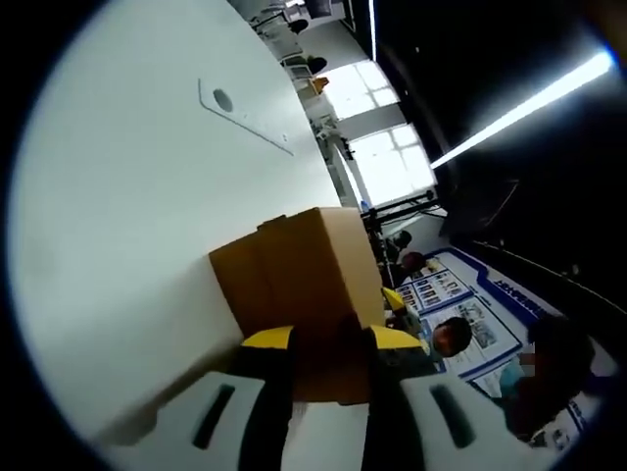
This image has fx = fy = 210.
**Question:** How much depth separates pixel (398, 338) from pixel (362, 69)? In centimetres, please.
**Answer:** 384.6 centimetres.

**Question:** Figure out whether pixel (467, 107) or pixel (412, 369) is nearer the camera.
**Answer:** Pixel (412, 369).

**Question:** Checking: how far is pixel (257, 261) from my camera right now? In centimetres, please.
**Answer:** 11.0 centimetres.

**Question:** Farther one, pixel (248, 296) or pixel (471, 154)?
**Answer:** Pixel (471, 154).

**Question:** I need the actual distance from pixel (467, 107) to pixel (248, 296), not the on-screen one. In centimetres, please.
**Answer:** 391.5 centimetres.

